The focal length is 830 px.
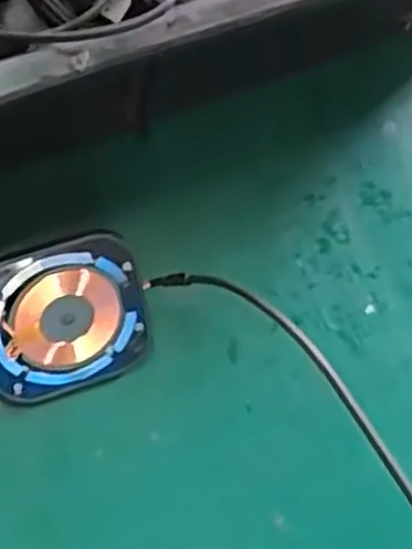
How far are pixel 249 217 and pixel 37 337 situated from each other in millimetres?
102

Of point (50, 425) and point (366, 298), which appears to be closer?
point (50, 425)

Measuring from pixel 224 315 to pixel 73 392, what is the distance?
2.58 inches

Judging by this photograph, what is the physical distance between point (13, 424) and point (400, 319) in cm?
15.5

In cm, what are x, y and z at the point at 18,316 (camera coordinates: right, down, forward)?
(-6.5, 1.4, 28.3)

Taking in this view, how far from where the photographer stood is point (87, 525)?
0.308m

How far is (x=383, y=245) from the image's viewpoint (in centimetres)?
34.7

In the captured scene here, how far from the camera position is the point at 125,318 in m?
0.304

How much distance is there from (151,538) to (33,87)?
168 mm

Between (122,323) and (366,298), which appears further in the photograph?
(366,298)

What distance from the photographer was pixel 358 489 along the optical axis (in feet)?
1.038

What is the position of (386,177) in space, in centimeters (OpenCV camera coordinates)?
(7.4, -4.1, 35.3)

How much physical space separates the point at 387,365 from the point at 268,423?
0.173 feet

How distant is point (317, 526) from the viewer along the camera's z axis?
0.313 m

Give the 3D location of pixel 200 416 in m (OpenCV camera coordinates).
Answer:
(-0.003, 0.052, 0.318)

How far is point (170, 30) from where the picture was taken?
249mm

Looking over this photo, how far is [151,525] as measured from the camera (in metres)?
0.311

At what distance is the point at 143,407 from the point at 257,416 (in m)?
0.043

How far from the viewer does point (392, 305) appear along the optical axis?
0.342m

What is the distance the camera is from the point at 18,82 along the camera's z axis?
9.33 inches
